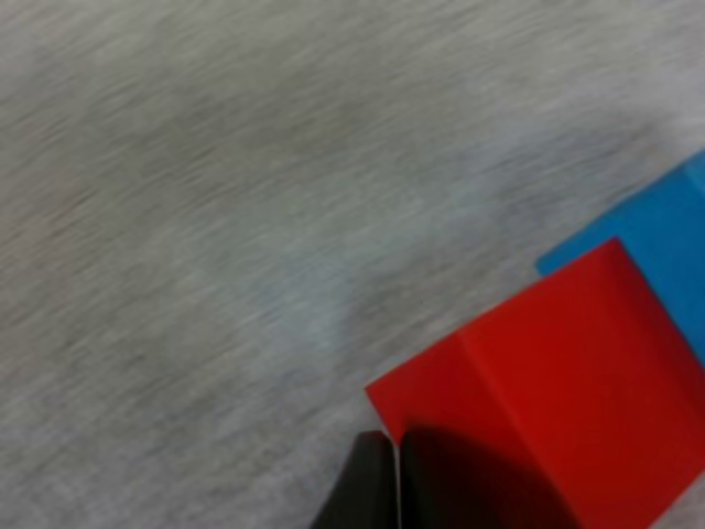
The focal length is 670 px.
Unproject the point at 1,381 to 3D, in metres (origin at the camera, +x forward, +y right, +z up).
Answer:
(0.125, -0.068, -0.020)

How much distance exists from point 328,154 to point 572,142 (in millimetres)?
50

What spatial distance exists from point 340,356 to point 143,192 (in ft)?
0.165

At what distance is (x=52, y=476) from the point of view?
0.123m

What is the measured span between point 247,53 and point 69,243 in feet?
0.169

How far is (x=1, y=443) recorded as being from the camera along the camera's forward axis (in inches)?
4.86

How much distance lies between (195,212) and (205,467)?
0.049 metres

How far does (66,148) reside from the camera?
13.3cm

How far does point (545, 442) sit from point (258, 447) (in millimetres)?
63

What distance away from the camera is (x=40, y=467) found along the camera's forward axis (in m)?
0.123

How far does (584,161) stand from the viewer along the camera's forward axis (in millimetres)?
139

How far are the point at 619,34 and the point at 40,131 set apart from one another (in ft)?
0.396

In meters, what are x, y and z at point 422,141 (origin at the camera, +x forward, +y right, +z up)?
(0.137, 0.011, 0.028)

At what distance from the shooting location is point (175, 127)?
5.31 inches

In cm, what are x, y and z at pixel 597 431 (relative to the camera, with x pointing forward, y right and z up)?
(8.3, 2.8, -1.9)

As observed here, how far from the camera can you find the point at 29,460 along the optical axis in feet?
0.405

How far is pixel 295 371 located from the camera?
0.129 m

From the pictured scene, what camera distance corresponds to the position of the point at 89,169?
132 mm
